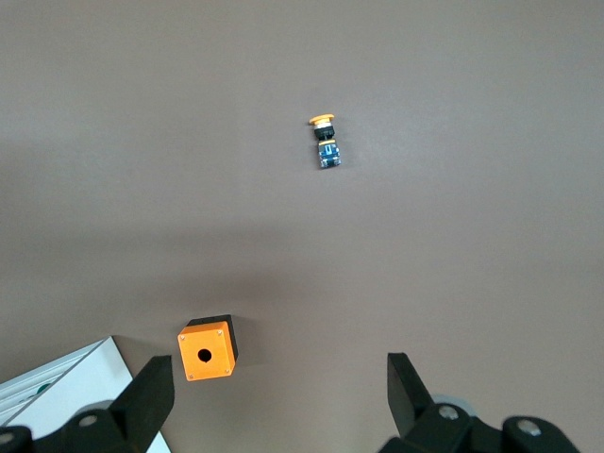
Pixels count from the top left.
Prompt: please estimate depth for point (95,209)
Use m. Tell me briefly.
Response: From the lens, point (95,209) is about 0.597 m away.

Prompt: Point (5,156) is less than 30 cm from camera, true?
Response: No.

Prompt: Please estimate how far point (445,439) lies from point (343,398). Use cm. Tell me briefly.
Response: The estimated distance from point (343,398) to point (445,439) is 60.1 cm.

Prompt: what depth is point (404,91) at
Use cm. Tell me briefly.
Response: From the viewpoint of this photo, point (404,91) is 56.7 cm away.

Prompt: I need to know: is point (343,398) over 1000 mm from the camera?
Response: No.

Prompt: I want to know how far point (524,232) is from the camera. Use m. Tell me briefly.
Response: Relative to the camera, point (524,232) sits at a depth of 0.596 m.

